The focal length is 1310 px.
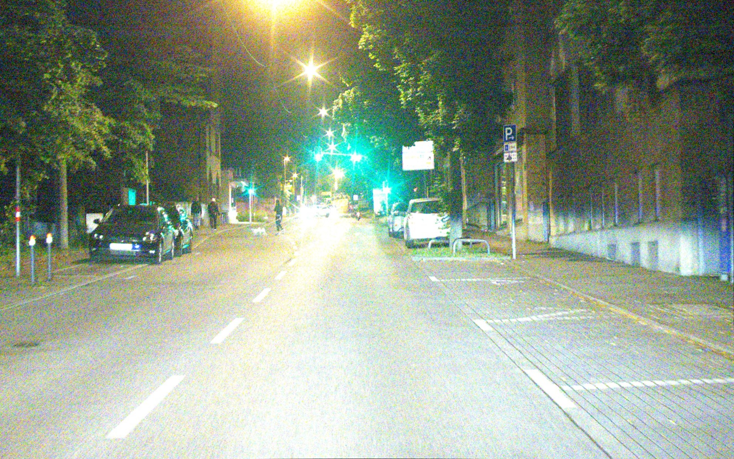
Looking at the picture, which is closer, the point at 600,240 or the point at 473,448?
the point at 473,448

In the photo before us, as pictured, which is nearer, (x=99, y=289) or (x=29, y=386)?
(x=29, y=386)

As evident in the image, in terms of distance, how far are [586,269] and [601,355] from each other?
1269 cm

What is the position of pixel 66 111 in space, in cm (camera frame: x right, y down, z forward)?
(-585, -221, 2567)

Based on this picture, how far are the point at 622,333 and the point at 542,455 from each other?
22.7ft

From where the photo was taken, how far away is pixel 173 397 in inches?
396

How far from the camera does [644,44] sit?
675 inches

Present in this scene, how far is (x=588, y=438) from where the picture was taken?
27.9ft

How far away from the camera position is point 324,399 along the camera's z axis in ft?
32.5

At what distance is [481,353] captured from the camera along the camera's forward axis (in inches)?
511

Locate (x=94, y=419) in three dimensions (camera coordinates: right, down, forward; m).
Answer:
(-1.84, 1.32, 8.94)

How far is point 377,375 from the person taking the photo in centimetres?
1132

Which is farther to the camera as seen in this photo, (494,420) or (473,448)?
(494,420)

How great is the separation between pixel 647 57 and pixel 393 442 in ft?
33.8

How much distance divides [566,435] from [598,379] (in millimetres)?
2677

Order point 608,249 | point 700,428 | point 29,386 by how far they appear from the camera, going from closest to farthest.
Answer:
1. point 700,428
2. point 29,386
3. point 608,249

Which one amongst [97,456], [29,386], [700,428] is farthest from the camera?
[29,386]

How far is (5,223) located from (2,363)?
20.4 m

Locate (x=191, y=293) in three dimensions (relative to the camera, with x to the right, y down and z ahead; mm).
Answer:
(-2780, 1094, 21033)

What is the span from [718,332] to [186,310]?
7432mm

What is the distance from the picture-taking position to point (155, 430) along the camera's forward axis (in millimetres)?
8578

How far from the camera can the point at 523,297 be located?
19757 mm

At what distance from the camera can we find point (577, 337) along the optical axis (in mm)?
14308
